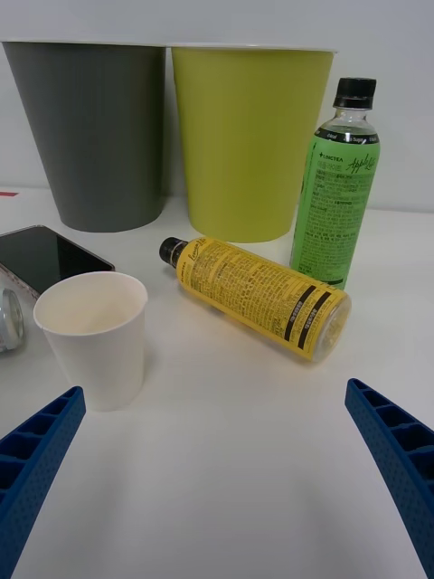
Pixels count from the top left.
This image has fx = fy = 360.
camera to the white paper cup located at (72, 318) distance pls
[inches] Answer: 10.1in
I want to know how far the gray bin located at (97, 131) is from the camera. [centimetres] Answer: 42.3cm
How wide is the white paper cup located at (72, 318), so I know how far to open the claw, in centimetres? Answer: 6.3cm
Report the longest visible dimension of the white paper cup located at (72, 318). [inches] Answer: 3.9in
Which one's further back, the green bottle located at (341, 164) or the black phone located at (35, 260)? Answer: the black phone
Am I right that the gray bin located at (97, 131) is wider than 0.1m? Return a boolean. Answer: true
